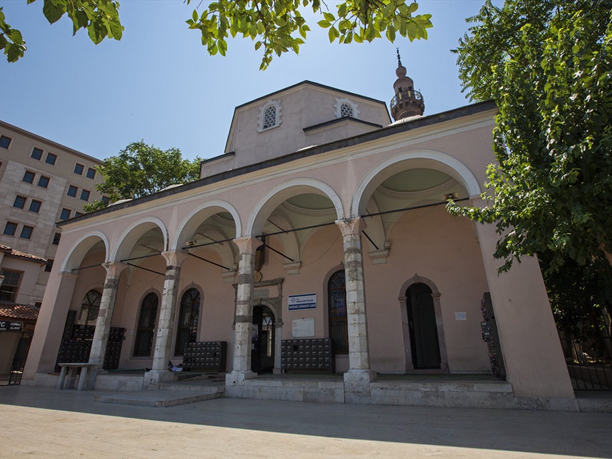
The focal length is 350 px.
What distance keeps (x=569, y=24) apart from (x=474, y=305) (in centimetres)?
675

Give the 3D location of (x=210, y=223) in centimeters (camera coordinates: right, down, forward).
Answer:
(-350, -23, 1281)

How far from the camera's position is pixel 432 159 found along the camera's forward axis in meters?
7.57

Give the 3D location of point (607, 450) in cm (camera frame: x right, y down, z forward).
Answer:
(295, 216, 328)

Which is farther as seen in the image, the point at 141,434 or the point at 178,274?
the point at 178,274

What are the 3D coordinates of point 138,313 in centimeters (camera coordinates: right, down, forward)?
(-734, 371, 1541)

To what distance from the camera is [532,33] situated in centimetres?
514

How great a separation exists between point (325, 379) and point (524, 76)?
23.0 feet

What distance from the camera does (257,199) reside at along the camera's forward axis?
9.57 m

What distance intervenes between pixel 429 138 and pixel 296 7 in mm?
5547

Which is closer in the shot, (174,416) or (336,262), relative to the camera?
(174,416)

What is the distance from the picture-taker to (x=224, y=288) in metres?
13.6

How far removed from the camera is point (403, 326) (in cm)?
999

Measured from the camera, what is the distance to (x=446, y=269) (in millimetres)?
9901

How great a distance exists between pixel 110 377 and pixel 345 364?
275 inches

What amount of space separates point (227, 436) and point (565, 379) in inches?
209

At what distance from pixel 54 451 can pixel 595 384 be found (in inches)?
389

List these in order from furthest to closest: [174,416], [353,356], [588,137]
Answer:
[353,356] > [174,416] > [588,137]

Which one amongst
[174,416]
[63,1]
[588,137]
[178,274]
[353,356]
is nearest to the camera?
[63,1]

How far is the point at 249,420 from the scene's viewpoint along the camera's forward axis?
5.28 meters

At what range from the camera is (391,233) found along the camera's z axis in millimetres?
10907

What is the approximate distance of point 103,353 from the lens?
10972 mm

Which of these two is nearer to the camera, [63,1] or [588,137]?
[63,1]
